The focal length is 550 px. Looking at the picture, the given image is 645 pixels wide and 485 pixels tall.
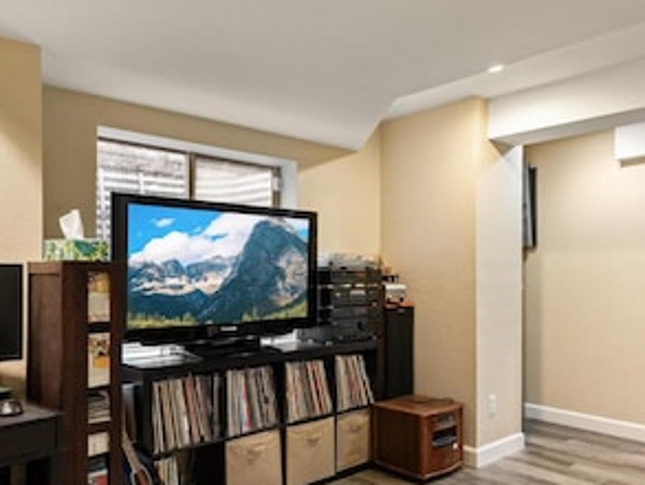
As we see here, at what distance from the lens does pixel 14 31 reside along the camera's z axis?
2.51 metres

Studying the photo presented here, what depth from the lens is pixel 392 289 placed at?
382 centimetres

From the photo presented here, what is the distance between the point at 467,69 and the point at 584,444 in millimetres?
2790

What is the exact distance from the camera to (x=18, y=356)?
7.04ft

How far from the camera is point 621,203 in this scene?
400 cm

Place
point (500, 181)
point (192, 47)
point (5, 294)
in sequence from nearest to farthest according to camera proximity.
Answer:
point (5, 294)
point (192, 47)
point (500, 181)

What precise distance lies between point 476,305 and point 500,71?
1.41m

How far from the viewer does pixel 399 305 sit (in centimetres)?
375

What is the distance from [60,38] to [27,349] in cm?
129

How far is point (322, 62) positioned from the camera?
275 cm

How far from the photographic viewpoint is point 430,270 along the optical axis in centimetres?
375

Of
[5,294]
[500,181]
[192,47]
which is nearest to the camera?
[5,294]

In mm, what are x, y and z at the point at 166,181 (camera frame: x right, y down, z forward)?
(-887, -340, 3457)

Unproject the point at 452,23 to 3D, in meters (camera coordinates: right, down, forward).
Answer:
(0.55, -0.89, 2.30)

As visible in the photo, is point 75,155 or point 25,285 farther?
point 75,155

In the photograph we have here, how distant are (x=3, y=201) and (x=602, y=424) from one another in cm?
410

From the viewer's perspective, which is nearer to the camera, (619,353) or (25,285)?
(25,285)

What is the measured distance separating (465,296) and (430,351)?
0.49 m

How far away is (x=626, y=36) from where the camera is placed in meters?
2.64

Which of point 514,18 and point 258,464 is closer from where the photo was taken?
point 514,18

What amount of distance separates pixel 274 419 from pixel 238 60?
1.85 meters

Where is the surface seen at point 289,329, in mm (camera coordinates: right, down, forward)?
(-169, 524, 3280)

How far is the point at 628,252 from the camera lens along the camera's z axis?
12.9ft
